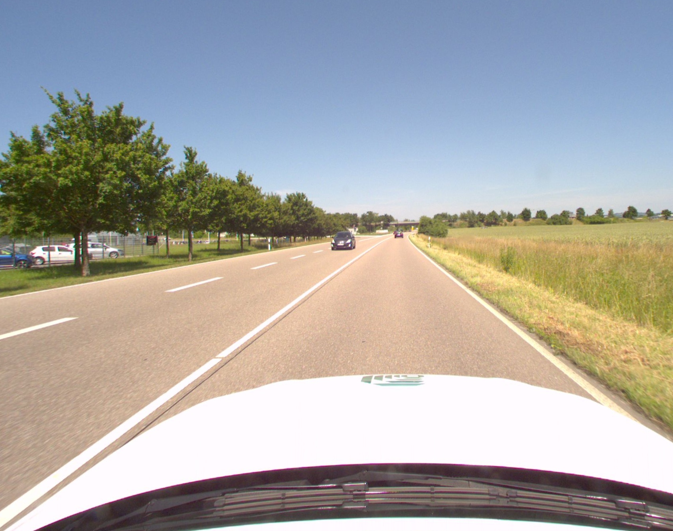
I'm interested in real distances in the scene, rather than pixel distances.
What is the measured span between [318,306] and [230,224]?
32584mm

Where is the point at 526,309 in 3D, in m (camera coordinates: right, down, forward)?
(3.34, 0.76, 6.49)

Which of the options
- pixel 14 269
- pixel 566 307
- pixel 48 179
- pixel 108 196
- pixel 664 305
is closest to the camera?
pixel 664 305

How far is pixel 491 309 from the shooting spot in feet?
23.4

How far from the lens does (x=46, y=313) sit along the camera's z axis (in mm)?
8485

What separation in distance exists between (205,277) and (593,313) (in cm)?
1201

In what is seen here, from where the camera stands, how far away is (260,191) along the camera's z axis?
40261mm

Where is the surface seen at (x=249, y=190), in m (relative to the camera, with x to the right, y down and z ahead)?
(-8.46, -7.57, 40.01)

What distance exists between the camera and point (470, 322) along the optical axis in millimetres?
6305

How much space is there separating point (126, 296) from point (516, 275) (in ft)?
37.9

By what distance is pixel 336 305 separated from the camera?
808 centimetres

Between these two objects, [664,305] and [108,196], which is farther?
[108,196]

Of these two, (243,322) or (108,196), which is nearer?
(243,322)

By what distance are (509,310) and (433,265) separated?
9.37 meters

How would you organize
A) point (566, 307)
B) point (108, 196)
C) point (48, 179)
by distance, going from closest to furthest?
point (566, 307) → point (48, 179) → point (108, 196)

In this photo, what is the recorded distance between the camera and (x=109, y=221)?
72.1 ft

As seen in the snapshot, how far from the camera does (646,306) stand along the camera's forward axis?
6164mm

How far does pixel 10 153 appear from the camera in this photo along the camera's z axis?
774 inches

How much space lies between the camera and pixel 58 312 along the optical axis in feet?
28.5

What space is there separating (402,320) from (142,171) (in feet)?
57.1

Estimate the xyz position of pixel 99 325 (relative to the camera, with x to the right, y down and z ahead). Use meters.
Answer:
(-3.87, 0.95, 7.17)

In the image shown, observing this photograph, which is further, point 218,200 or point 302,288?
point 218,200

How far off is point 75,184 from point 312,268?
10833 millimetres
